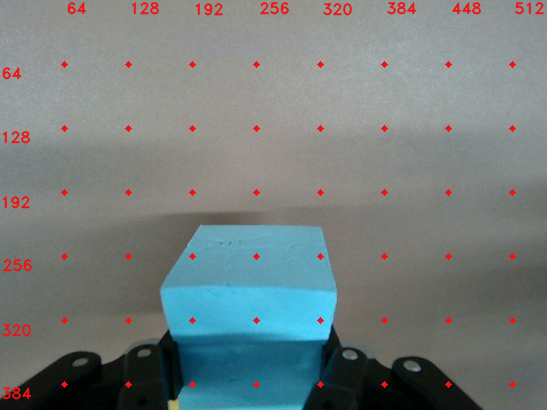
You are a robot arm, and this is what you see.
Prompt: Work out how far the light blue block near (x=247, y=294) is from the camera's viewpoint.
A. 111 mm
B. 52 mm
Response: A.

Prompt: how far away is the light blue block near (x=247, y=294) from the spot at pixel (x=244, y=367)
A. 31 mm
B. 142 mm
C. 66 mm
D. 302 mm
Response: A.

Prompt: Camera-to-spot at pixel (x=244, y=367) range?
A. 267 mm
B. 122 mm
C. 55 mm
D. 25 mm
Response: B.

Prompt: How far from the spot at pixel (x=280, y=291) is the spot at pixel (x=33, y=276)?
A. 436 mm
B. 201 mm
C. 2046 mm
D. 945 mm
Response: B.

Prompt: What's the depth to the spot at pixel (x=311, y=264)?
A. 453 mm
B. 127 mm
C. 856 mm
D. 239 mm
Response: B.

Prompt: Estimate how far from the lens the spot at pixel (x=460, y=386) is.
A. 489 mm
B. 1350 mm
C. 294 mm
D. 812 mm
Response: C.

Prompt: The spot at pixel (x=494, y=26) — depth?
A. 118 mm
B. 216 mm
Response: B.

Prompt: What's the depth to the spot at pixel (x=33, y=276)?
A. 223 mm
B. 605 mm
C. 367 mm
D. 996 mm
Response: A.

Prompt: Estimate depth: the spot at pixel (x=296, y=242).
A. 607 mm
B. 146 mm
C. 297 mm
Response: B.

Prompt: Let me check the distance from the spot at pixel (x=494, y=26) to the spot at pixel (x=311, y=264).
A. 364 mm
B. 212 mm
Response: B.

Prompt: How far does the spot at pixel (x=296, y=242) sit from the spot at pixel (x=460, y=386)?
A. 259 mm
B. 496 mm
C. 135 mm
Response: A.

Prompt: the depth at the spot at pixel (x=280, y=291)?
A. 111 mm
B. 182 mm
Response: A.

